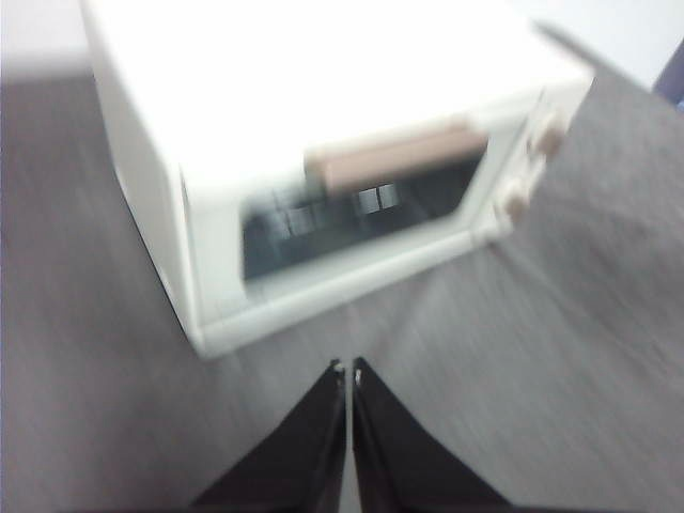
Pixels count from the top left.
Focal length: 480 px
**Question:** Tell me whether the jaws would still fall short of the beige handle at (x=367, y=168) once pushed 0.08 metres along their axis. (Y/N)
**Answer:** Y.

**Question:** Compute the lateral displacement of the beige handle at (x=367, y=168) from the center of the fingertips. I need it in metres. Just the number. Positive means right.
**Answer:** 0.01

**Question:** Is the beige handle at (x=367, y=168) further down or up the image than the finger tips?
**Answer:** Up.

